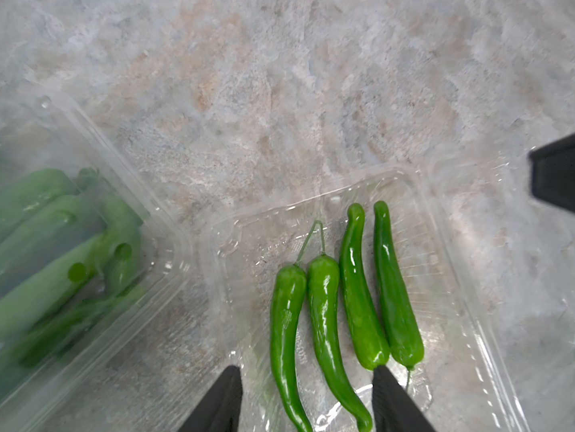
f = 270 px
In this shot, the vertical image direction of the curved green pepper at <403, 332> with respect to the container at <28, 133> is down.
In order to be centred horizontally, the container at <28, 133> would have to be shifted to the right.
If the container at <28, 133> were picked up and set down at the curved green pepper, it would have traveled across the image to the right.
